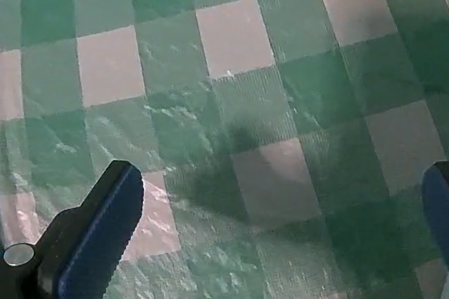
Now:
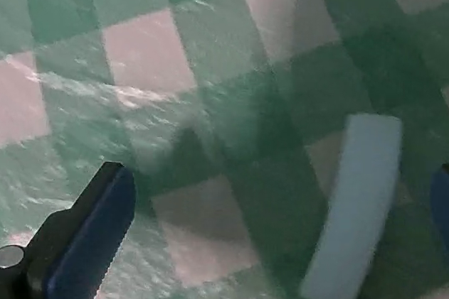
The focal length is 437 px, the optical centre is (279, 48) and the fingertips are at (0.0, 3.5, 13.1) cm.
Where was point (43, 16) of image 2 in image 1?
[169, 136]
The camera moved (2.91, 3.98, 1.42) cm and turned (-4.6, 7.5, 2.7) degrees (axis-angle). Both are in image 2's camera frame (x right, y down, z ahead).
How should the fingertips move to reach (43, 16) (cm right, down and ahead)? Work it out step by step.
In image 1: (169, 136)
Lens distortion: too large to triangulate
Estimated depth ≈ 16.1 cm
Right of the camera ≈ -9.8 cm
Down from the camera ≈ -1.3 cm
Offset = (right, down, depth) − fingertips = (-9.8, -1.3, 16.1) − (0.0, 3.5, 13.1) = (-9.8, -4.8, 3.0) cm
Would closing now pinch that exact spot? no
